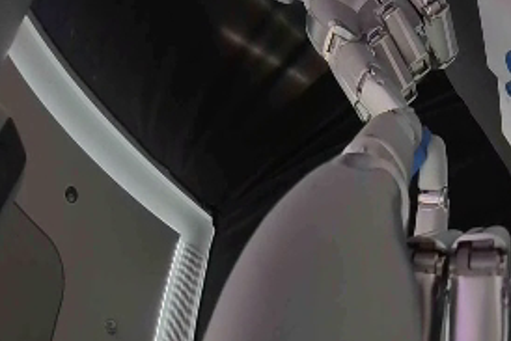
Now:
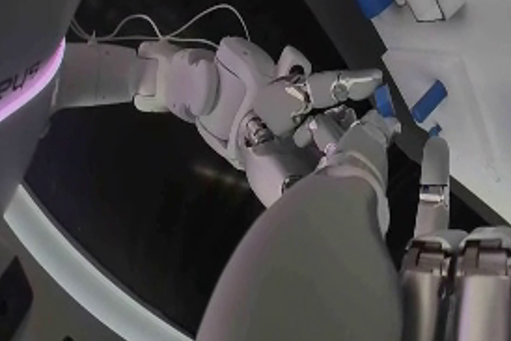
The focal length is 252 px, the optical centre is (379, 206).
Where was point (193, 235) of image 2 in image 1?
[211, 99]
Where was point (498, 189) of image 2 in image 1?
out of view
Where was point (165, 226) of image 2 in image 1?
[183, 84]
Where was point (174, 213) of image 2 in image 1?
[195, 73]
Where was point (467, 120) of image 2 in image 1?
out of view
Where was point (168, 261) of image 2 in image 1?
[182, 121]
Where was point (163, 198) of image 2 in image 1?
[185, 55]
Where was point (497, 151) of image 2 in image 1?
out of view
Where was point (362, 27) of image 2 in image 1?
out of view
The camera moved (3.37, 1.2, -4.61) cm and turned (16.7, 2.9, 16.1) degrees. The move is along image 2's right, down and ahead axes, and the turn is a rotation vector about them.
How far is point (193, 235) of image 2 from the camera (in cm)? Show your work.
Same point in image 1: (211, 99)
Lens distortion: too large to triangulate
Depth ≈ 96.3 cm
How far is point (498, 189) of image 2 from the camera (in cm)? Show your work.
Same point in image 1: out of view, so can't triangulate
Depth ≈ 28.8 cm
